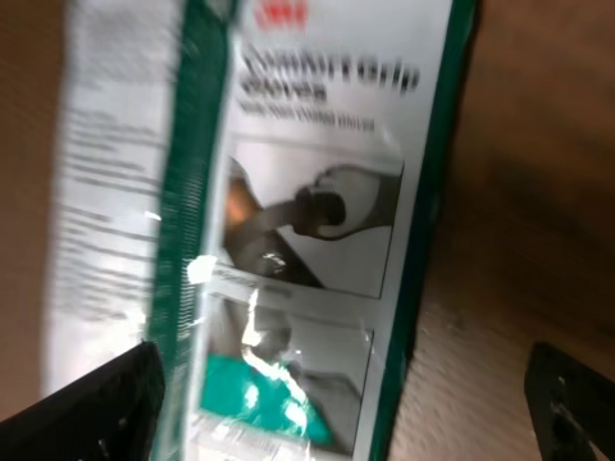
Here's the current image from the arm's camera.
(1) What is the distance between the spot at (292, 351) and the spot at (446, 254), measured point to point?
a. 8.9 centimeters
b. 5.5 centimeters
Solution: b. 5.5 centimeters
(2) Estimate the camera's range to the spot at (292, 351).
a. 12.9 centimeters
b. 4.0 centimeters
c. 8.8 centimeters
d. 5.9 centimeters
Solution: a. 12.9 centimeters
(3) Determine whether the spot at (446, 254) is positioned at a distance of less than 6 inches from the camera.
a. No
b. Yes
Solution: b. Yes
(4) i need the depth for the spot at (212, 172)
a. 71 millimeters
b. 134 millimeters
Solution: b. 134 millimeters
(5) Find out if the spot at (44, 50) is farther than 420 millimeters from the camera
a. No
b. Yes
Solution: a. No
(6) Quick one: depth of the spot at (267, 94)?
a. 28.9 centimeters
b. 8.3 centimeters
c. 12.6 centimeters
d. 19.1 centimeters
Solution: c. 12.6 centimeters
